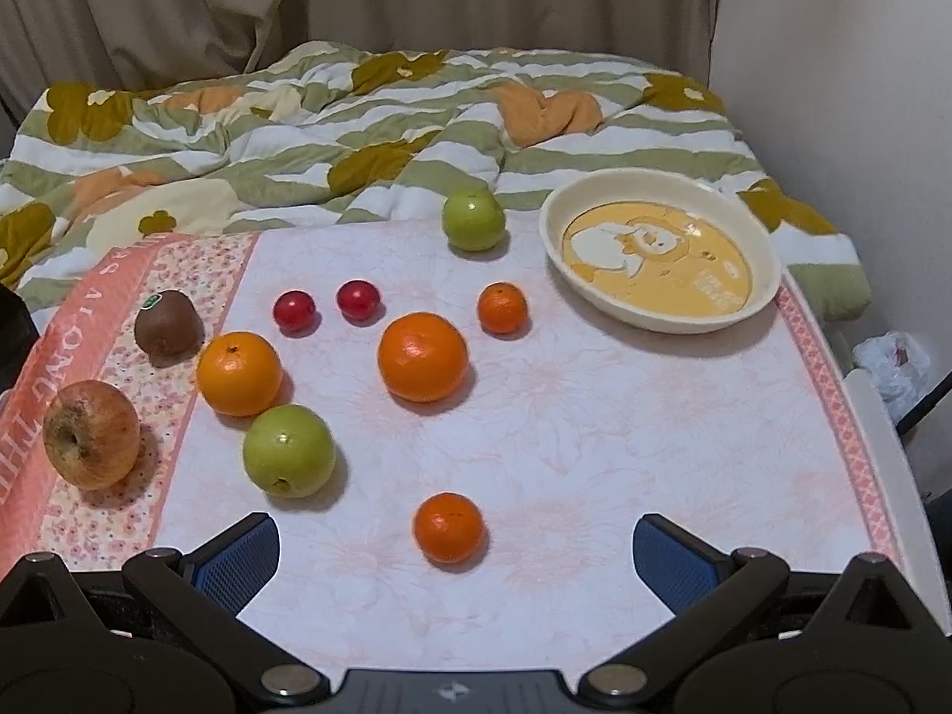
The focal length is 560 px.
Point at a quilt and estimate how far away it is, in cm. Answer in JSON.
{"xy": [310, 145], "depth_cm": 91.5}
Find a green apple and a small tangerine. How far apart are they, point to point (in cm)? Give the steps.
Green apple: at (289, 451), depth: about 29.6 cm
Small tangerine: at (448, 527), depth: about 28.0 cm
Gap in the image plane: about 9.5 cm
Depth gap = 29.6 - 28.0 = 1.6 cm
Distance = sqrt(gap in the image plane^2 + depth gap^2) = sqrt(9.5^2 + 1.6^2) = 9.6 cm
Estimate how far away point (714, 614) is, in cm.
6.9
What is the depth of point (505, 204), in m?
0.816
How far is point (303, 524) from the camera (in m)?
0.314
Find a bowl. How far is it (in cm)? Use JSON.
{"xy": [773, 279], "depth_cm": 37.6}
